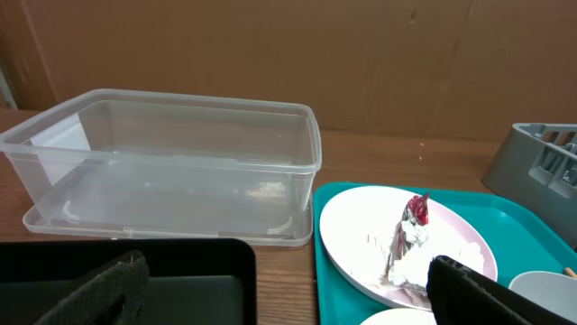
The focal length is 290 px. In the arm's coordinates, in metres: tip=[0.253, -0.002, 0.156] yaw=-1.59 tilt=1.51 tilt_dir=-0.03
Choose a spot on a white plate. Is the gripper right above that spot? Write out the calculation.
White plate: pixel (363, 210)
Spot straight below the gripper: below the picture
Error right in the picture ≈ 0.112 m
Error up in the picture ≈ 0.230 m
Picture right, in the arm's axes = (cos(yaw), sin(yaw)) = (cos(-1.59), sin(-1.59)) = (-0.019, -1.000)
Picture up, in the arm's axes = (-sin(yaw), cos(yaw)) = (1.000, -0.019)
Move = error right × picture right + error up × picture up = 0.112 × (-0.019, -1.000) + 0.230 × (1.000, -0.019) = (0.228, -0.116) m
Goal = tip + move = (0.253, -0.002) + (0.228, -0.116) = (0.481, -0.118) m
Length of the move = √(0.228² + (-0.116)²) = 0.256 m
Lined up (within 0.02 m)? 0.256 ≥ 0.02, so no
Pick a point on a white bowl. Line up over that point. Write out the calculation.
White bowl: pixel (547, 288)
Spot straight below the gripper: below the picture
Error right in the picture ≈ 0.242 m
Error up in the picture ≈ 0.103 m
Picture right, in the arm's axes = (cos(yaw), sin(yaw)) = (cos(-1.59), sin(-1.59)) = (-0.019, -1.000)
Picture up, in the arm's axes = (-sin(yaw), cos(yaw)) = (1.000, -0.019)
Move = error right × picture right + error up × picture up = 0.242 × (-0.019, -1.000) + 0.103 × (1.000, -0.019) = (0.098, -0.244) m
Goal = tip + move = (0.253, -0.002) + (0.098, -0.244) = (0.351, -0.246) m
Length of the move = √(0.098² + (-0.244)²) = 0.263 m
Lined up already (within 0.02 m)? 0.263 ≥ 0.02, so no
